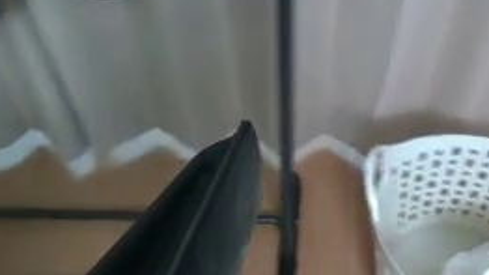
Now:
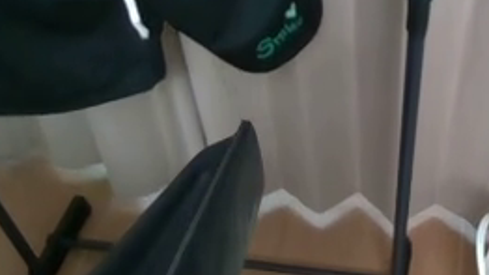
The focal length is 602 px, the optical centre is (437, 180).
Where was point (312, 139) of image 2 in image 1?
[183, 76]
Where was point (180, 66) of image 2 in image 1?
[16, 1]
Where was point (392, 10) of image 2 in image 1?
out of view
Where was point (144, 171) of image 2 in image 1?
out of view
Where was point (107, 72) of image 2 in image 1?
out of view
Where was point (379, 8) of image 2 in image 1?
out of view
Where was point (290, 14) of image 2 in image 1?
out of view
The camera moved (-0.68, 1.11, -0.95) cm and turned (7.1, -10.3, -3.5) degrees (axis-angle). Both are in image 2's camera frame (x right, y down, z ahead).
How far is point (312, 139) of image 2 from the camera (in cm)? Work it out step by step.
In image 1: (183, 76)
Lens distortion: small
With the camera's turn undone = (183, 76) rotated by (-7.1, 10.3, 3.5) degrees = (309, 144)
Shift in y = 144 - 139 = 5 px, too small to triangulate
Depth ~ 126.0 cm
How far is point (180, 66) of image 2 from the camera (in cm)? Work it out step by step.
In image 1: (16, 1)
Lens distortion: too large to triangulate
Depth ~ 111.7 cm
